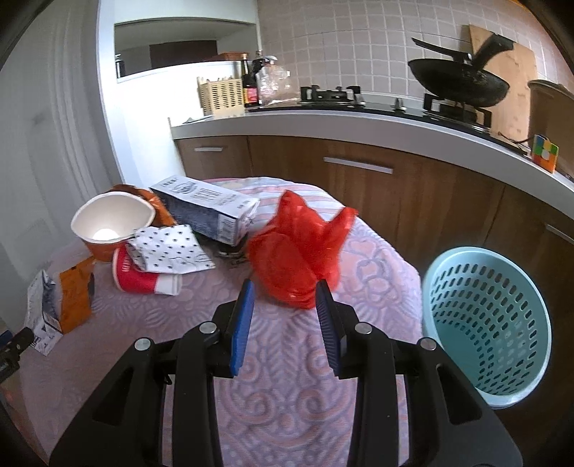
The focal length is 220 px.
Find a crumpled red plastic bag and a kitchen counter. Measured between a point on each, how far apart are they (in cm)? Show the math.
Crumpled red plastic bag: at (298, 252), depth ≈ 16.2 cm
Kitchen counter: at (359, 122), depth ≈ 34.6 cm
Gap across the image ≈ 24.4 cm
Depth gap = 34.6 - 16.2 = 18.4 cm
Straight-line distance = sqrt(gap across the image^2 + depth gap^2) = sqrt(24.4^2 + 18.4^2) = 30.6 cm
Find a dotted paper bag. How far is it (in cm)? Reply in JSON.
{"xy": [169, 252], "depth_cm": 19.6}
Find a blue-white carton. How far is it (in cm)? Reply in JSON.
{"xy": [205, 208], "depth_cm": 22.3}
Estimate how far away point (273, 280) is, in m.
0.172
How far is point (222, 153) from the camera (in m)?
0.614
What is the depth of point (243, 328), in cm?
8.2
